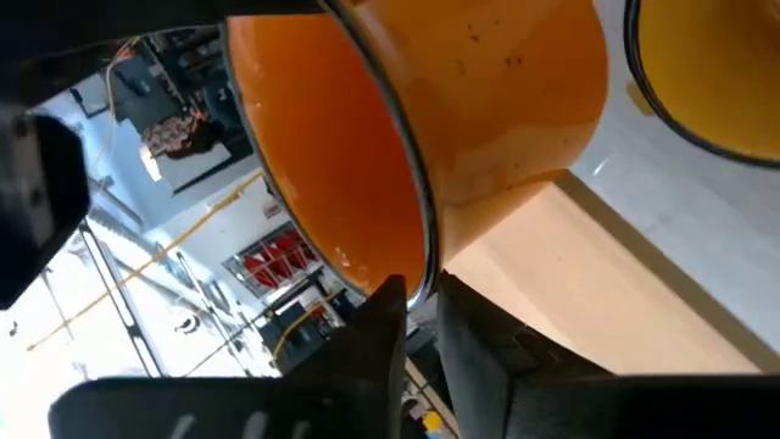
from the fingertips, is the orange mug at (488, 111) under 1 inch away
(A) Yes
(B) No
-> B
